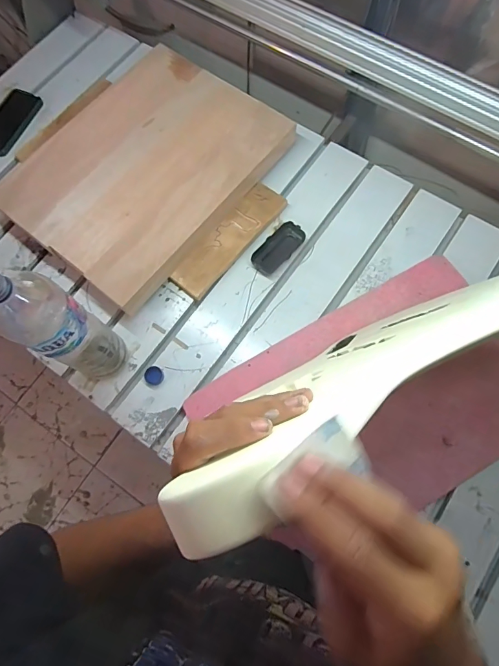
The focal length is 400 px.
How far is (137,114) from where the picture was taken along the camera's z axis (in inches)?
30.63

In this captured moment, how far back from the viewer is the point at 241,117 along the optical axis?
768 mm

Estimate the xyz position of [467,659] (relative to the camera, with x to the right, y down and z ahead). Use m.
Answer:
(0.123, 0.184, 0.225)

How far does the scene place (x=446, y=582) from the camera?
0.197 metres

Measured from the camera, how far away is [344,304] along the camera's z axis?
2.344ft

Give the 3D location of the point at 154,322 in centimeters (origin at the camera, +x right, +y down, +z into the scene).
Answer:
(-17.1, -1.8, 72.2)

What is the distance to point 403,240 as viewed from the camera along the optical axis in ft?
2.498

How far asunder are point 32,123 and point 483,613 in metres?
1.210

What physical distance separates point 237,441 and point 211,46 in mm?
1125

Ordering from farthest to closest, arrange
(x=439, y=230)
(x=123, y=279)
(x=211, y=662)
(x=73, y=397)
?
1. (x=73, y=397)
2. (x=439, y=230)
3. (x=123, y=279)
4. (x=211, y=662)

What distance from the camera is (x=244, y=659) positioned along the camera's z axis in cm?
30.9

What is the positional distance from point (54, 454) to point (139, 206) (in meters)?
1.093

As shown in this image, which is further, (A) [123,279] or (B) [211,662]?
(A) [123,279]

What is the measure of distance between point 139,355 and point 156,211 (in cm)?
25.8

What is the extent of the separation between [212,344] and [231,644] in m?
0.454

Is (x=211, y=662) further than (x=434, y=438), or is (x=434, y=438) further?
(x=434, y=438)

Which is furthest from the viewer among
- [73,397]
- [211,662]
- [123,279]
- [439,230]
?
[73,397]

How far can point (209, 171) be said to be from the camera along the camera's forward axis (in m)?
0.736

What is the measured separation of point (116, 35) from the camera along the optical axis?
0.946 m

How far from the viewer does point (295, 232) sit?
74.9cm

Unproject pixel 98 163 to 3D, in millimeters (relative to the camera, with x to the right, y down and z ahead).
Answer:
(-284, -319, 753)

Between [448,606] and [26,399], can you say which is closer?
[448,606]

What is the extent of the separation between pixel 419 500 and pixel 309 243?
47.4 centimetres
